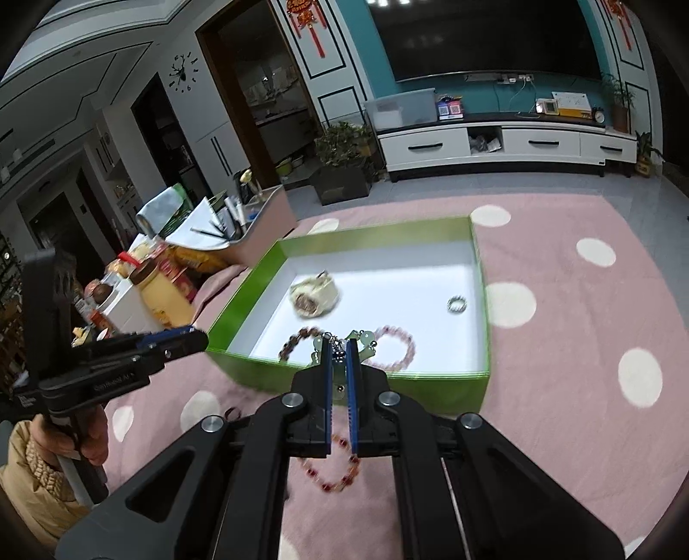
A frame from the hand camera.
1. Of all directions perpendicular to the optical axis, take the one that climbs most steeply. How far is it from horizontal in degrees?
53
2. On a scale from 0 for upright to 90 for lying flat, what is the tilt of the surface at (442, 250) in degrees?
2
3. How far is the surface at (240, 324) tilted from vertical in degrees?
1
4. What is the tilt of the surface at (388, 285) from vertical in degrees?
88
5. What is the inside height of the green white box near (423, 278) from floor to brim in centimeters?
7.2
